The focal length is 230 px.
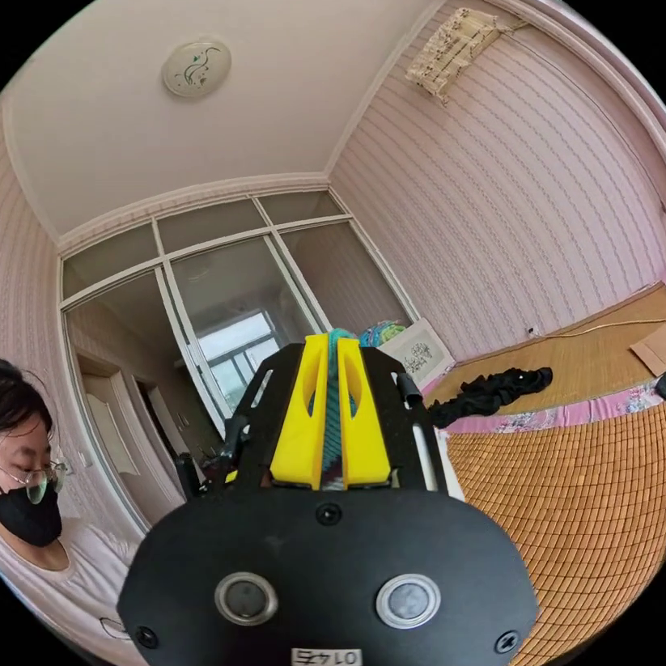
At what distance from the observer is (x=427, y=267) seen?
187.5cm

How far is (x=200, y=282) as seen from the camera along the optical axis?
1.545 metres

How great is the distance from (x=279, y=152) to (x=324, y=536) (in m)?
2.566

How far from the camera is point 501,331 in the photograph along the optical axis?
1513 millimetres

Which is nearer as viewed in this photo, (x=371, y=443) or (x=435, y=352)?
(x=371, y=443)

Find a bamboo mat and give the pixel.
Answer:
(604, 489)

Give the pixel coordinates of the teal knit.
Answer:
[332, 425]

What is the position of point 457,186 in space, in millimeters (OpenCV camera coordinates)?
(948, -1107, 1363)

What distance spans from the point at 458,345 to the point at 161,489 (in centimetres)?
340.4

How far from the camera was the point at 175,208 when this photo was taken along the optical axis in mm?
1599

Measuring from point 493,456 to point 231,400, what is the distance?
146.3 centimetres

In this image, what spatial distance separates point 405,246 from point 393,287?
42.5 cm

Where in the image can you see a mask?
(31, 517)

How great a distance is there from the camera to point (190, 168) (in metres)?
1.445

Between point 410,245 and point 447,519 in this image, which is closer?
point 447,519

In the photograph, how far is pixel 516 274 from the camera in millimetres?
1280

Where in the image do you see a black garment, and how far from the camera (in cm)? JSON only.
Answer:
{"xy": [490, 392], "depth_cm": 102.0}

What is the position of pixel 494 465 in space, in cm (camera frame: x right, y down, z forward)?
(59.7, 48.4, 62.7)

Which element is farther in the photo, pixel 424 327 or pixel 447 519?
pixel 424 327

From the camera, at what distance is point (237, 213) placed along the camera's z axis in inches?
73.78

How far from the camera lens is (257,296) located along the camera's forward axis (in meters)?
1.703
